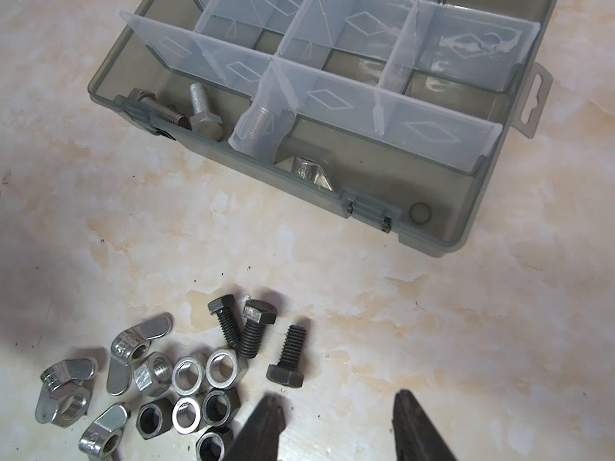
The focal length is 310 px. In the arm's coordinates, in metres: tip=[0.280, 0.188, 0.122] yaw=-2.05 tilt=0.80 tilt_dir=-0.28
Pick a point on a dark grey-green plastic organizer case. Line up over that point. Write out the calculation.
Dark grey-green plastic organizer case: at (303, 79)
Spot straight below the gripper: (366, 373)
Gap right in the image ~ -0.031 m
Gap up in the image ~ 0.172 m
Image right, in the arm's axes = (cos(yaw), sin(yaw)) = (cos(-2.05), sin(-2.05)) = (-0.461, -0.887)
Image up, in the arm's axes = (-sin(yaw), cos(yaw)) = (0.887, -0.461)
Move = gap right * image right + gap up * image up = -0.031 * (-0.461, -0.887) + 0.172 * (0.887, -0.461) = (0.167, -0.052) m
Goal = tip + move = (0.280, 0.188) + (0.167, -0.052) = (0.447, 0.136) m
Distance to move = sqrt(0.167**2 + (-0.052)**2) = 0.175 m
Lined up before the move (within 0.02 m)? 0.175 >= 0.02, so no
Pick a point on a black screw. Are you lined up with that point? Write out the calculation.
Black screw: at (222, 305)
Spot straight below the gripper: (366, 373)
Gap right in the image ~ -0.096 m
Gap up in the image ~ 0.040 m
Image right, in the arm's axes = (cos(yaw), sin(yaw)) = (cos(-2.05), sin(-2.05)) = (-0.461, -0.887)
Image up, in the arm's axes = (-sin(yaw), cos(yaw)) = (0.887, -0.461)
Move = gap right * image right + gap up * image up = -0.096 * (-0.461, -0.887) + 0.040 * (0.887, -0.461) = (0.080, 0.067) m
Goal = tip + move = (0.280, 0.188) + (0.080, 0.067) = (0.360, 0.255) m
Distance to move = sqrt(0.080**2 + 0.067**2) = 0.104 m
Lined up (within 0.02 m)? 0.104 >= 0.02, so no
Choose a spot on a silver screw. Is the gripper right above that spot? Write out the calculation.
Silver screw: at (207, 122)
Spot straight below the gripper: (366, 373)
Gap right in the image ~ -0.118 m
Gap up in the image ~ 0.172 m
Image right, in the arm's axes = (cos(yaw), sin(yaw)) = (cos(-2.05), sin(-2.05)) = (-0.461, -0.887)
Image up, in the arm's axes = (-sin(yaw), cos(yaw)) = (0.887, -0.461)
Move = gap right * image right + gap up * image up = -0.118 * (-0.461, -0.887) + 0.172 * (0.887, -0.461) = (0.207, 0.025) m
Goal = tip + move = (0.280, 0.188) + (0.207, 0.025) = (0.487, 0.213) m
Distance to move = sqrt(0.207**2 + 0.025**2) = 0.209 m
Lined up (within 0.02 m)? 0.209 >= 0.02, so no
